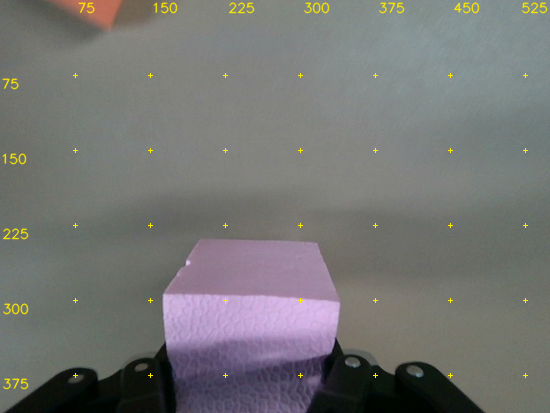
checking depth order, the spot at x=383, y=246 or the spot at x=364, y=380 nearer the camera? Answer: Pretty sure it's the spot at x=364, y=380.
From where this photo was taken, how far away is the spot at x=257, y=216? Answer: That's 26.7 centimeters.
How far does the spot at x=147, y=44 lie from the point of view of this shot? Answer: Approximately 24.8 centimeters.
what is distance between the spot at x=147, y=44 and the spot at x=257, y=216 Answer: roughly 15.5 centimeters
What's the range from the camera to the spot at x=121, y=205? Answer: The depth is 27.6 centimeters.
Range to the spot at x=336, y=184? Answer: Maybe 25.5 centimeters.
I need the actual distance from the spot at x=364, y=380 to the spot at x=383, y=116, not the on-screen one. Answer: About 19.1 centimeters.
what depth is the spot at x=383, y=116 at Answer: Its depth is about 24.2 centimeters.
